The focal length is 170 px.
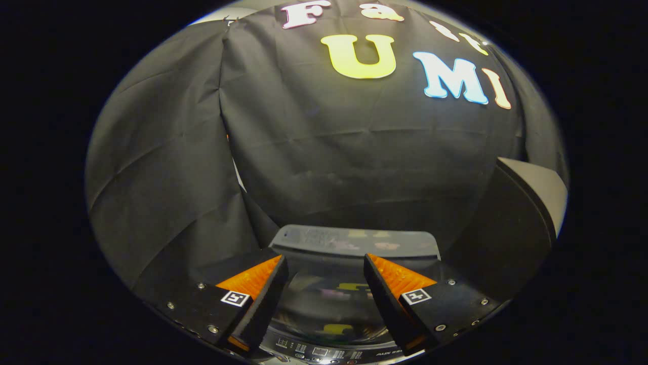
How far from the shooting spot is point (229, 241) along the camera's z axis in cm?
58.1

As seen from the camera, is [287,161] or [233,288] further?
[287,161]

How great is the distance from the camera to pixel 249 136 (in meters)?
0.594

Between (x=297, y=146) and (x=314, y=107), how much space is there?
0.204m

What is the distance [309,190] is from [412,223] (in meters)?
0.574

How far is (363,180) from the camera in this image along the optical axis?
0.729 meters

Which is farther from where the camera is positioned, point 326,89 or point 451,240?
point 451,240

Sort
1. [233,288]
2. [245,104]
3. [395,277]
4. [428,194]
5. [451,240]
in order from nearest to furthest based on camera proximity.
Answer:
[233,288], [395,277], [245,104], [428,194], [451,240]

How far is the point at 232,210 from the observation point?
1.983ft

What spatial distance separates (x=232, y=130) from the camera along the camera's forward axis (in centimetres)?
55.7

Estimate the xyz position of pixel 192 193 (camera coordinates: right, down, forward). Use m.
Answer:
(-0.497, 0.019, 0.451)

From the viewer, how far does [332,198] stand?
2.521 feet

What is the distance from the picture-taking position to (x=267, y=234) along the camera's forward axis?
782 millimetres

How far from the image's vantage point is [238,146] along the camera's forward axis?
0.594 m

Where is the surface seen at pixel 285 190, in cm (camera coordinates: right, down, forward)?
(-19.7, 0.8, 72.8)

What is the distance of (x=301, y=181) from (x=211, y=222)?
0.439 metres

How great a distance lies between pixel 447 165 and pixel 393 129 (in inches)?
13.12
